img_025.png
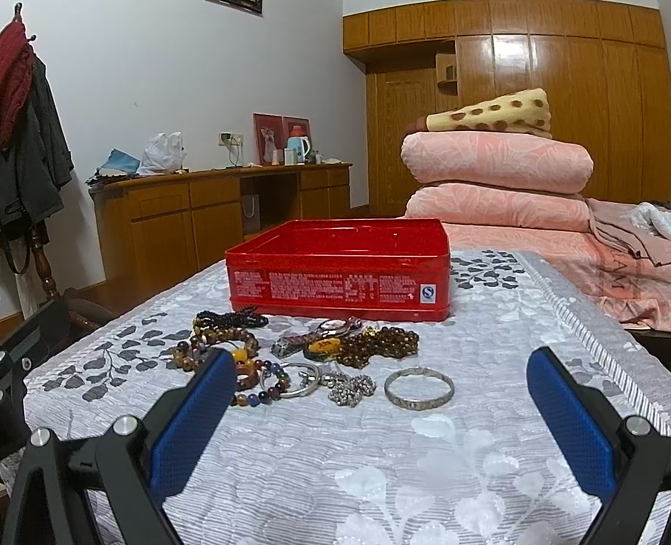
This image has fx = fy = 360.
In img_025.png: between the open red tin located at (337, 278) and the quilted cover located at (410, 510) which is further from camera The open red tin.
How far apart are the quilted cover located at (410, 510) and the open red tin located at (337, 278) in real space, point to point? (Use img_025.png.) 0.244 meters.
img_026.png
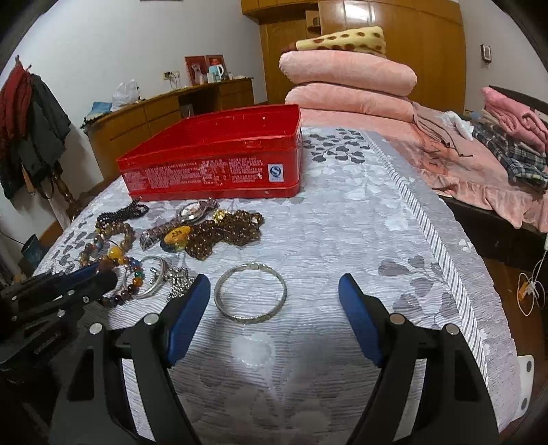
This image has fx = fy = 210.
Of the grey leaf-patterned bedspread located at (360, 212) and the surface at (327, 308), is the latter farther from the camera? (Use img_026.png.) No.
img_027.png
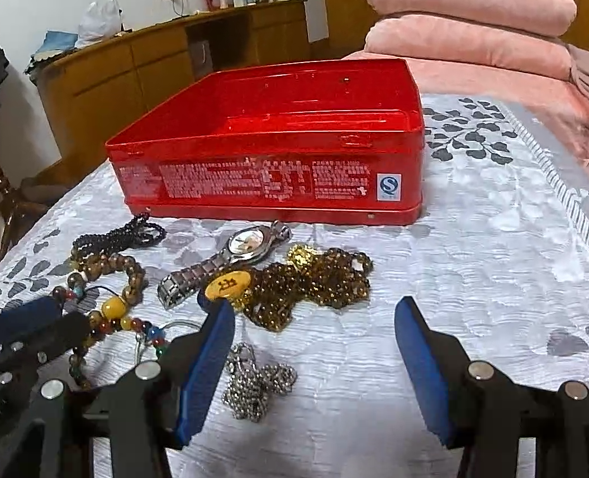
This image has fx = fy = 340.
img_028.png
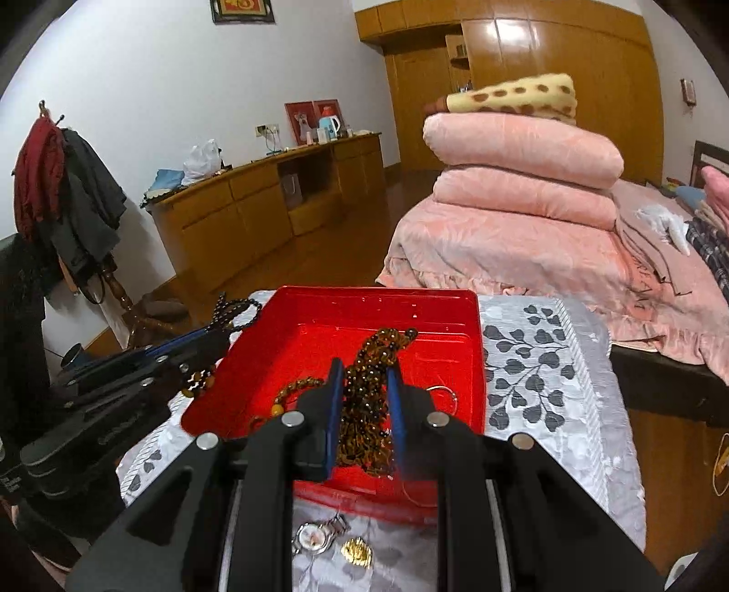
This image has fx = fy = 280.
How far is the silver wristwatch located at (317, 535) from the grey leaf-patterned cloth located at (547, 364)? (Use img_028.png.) 0.286 meters.
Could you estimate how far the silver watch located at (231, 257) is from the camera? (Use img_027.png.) 0.211 meters.
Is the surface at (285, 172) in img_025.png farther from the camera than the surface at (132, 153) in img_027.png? Yes.
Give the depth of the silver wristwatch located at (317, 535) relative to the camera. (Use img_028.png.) 0.157 meters.
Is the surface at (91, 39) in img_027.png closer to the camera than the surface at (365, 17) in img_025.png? Yes.
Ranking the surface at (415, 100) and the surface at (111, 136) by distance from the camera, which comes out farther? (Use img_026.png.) The surface at (415, 100).
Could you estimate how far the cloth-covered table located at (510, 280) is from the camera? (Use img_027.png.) 0.168 meters.
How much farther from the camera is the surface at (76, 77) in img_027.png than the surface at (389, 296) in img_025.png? 0.842 meters.
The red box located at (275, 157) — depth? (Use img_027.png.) 0.211 meters.
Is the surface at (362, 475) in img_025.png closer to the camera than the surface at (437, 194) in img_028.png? Yes.
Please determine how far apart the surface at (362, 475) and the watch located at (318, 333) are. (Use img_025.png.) 0.172 meters.
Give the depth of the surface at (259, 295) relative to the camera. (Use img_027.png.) 0.183 meters.
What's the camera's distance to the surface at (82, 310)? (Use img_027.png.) 0.196 meters.
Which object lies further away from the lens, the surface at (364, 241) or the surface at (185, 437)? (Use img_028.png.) The surface at (364, 241).
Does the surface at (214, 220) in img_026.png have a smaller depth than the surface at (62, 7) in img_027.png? Yes.
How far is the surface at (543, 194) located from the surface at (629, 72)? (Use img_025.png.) 2.857 meters.
